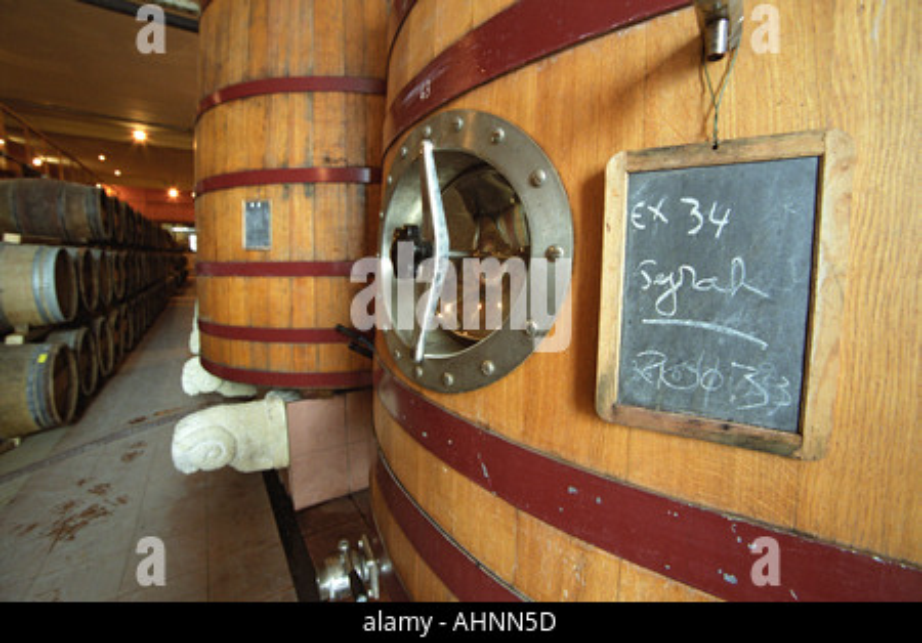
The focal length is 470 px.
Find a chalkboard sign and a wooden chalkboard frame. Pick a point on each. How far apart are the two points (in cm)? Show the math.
Chalkboard sign: pixel (724, 289), depth ≈ 43.4 cm
Wooden chalkboard frame: pixel (818, 304), depth ≈ 39.5 cm
Gap across the image ≈ 5.9 cm
Depth gap = 43.4 - 39.5 = 3.9 cm
Total distance = √(gap across the image² + depth gap²) = √(5.9² + 3.9²) = 7.1 cm
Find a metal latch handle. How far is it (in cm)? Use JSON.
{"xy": [437, 244], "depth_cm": 61.6}
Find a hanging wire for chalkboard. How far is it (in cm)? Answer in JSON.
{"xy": [720, 95], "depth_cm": 42.9}
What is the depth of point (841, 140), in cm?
37.9
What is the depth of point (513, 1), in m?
0.57
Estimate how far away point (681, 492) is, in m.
0.46
